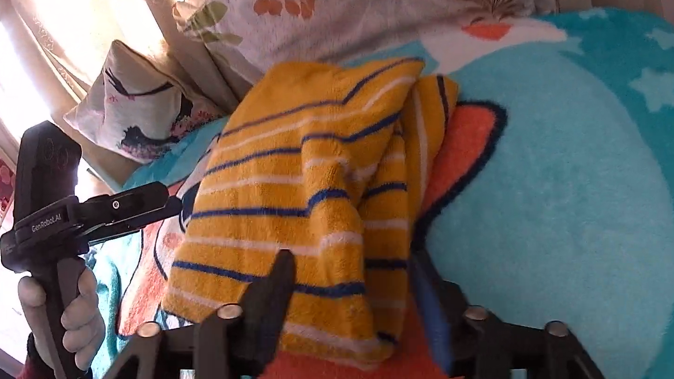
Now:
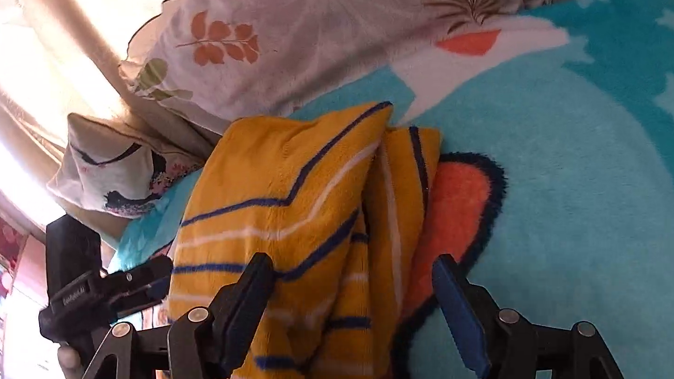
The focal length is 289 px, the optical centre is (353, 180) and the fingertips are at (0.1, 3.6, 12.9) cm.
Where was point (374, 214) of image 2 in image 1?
[407, 124]
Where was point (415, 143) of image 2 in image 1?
[440, 86]
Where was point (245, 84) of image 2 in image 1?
[293, 38]
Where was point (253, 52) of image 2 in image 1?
[309, 10]
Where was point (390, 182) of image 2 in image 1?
[420, 106]
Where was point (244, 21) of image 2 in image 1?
out of view
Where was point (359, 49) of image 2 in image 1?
[398, 24]
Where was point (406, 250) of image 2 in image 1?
[430, 153]
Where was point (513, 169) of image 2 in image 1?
[514, 108]
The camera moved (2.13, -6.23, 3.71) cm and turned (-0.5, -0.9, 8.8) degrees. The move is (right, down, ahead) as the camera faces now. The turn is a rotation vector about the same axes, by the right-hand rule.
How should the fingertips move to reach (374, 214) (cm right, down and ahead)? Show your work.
Same point in image 1: (407, 124)
Lens distortion: small
With the camera's turn undone = (407, 124) rotated by (0.5, 0.9, -8.8) degrees = (402, 113)
Disparity in y = 113 - 214 = -101 px
Pixels from centre = 113 - 180 = -67 px
Depth = (focal length × move down - pixels from centre × move ahead) / disparity = (289 × (-6.23) - (-67) × 3.71) / (-101) = (-1800.47 - (-248.57)) / (-101) = -1551.9 / (-101) = 15.4 cm
Right of the camera = (x - centre x) × depth / focal length = (374 - 353) × 15.4 / 289 = 1.1 cm
Down from the camera = (y - centre y) × depth / focal length = (214 - 180) × 15.4 / 289 = 1.8 cm
Offset = (right, down, depth) - fingertips = (1.1, 1.8, 15.4) - (0.1, 3.6, 12.9) = (1.0, -1.8, 2.5) cm
Between the fingers? no
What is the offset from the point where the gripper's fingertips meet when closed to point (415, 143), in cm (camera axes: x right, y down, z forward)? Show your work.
Same point in image 1: (440, 86)
Lens distortion: too large to triangulate
Depth by eye ≈ 16.9 cm
Right of the camera ≈ 3.7 cm
Down from the camera ≈ -2.3 cm
Offset = (right, down, depth) - fingertips = (3.7, -2.3, 16.9) - (0.1, 3.6, 12.9) = (3.6, -5.9, 4.0) cm
Between the fingers? no
